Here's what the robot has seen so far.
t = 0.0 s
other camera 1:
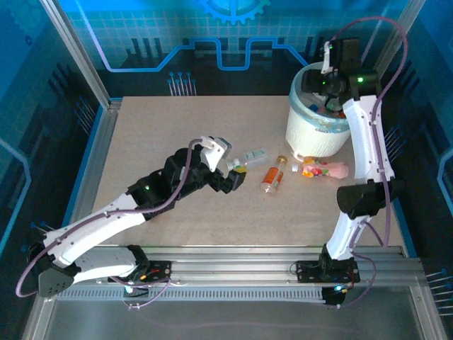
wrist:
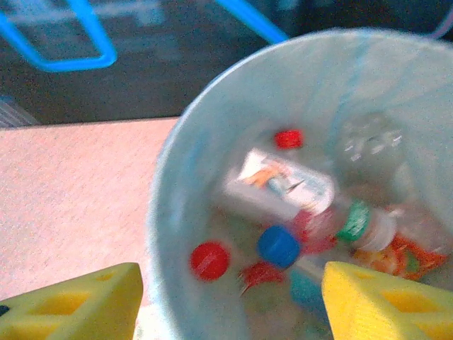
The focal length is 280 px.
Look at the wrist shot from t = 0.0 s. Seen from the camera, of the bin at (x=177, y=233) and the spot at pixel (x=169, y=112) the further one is the spot at pixel (x=169, y=112).
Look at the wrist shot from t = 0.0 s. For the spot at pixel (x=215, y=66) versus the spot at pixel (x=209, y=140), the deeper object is the spot at pixel (x=215, y=66).
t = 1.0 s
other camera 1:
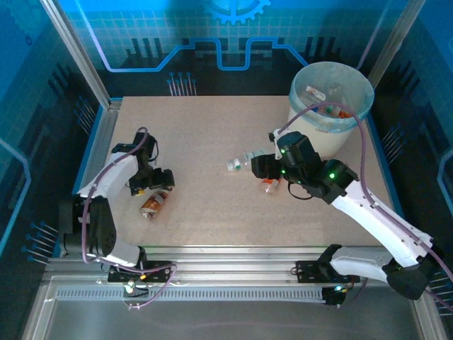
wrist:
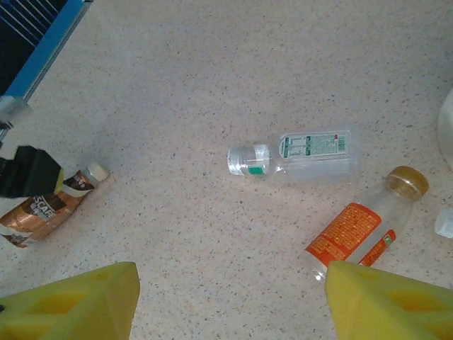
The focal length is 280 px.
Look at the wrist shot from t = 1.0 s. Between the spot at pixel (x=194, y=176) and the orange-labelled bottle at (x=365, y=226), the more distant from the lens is the spot at pixel (x=194, y=176).
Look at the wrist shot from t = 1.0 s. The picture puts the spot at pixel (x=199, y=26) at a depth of 535 mm.
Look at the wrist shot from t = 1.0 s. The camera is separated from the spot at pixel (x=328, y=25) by 457 mm.
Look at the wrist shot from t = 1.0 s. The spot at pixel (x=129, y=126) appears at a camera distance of 486 mm.
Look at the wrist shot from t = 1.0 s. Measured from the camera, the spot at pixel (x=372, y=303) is 65 mm away.
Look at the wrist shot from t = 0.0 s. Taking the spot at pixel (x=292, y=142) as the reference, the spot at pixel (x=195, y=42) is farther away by 96 mm.
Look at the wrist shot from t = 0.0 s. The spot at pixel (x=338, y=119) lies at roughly 268 mm from the camera.
